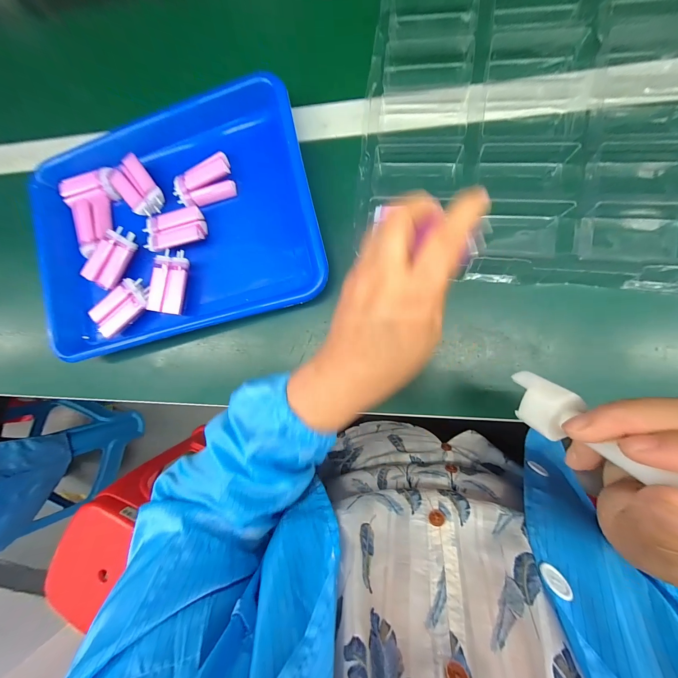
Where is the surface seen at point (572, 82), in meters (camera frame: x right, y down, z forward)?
(0.220, -0.242, 0.271)

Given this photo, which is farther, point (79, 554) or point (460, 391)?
point (79, 554)

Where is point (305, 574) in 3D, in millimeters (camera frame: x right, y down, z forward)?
(-24, 166, 203)

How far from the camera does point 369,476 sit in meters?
0.314

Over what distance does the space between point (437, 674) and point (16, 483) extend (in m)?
1.175

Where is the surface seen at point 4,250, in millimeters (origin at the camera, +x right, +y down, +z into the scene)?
(-688, -182, 592)

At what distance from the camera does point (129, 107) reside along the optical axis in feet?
5.105

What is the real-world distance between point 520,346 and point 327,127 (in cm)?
31.1

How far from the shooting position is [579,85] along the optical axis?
0.889ft

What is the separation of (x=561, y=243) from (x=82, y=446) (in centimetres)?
141.3

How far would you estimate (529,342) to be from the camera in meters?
0.273

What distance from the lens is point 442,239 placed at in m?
0.168

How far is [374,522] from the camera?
23.9 cm

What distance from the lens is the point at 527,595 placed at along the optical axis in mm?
180

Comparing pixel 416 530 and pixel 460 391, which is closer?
pixel 416 530

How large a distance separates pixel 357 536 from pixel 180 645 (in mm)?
122

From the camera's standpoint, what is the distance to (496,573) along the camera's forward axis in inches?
7.85

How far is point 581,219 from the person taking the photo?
272mm

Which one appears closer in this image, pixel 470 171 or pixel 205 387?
pixel 470 171

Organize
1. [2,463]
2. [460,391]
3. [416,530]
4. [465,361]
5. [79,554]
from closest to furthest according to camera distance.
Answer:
[416,530], [465,361], [460,391], [79,554], [2,463]

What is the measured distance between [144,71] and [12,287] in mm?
1684

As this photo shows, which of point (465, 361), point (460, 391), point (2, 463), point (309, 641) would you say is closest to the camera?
point (309, 641)

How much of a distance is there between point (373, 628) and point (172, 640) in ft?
0.399
